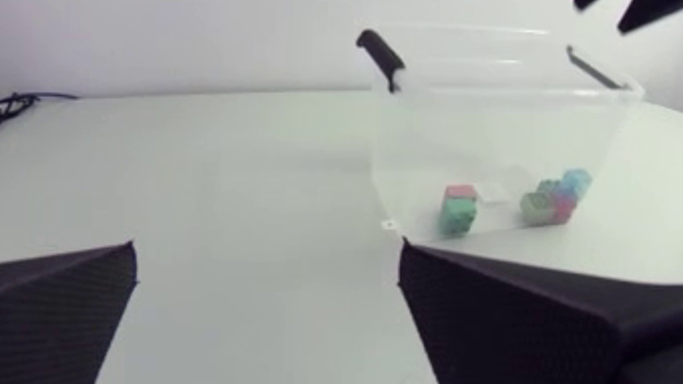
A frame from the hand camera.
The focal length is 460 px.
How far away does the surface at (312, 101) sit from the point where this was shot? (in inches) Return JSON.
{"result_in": 30}
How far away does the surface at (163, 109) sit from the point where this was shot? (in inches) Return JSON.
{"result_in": 27}
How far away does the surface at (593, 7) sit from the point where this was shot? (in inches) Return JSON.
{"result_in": 31}
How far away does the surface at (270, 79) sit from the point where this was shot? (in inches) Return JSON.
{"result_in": 30}
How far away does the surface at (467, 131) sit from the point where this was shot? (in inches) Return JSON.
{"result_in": 16}
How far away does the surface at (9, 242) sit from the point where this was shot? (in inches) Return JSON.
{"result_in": 16}
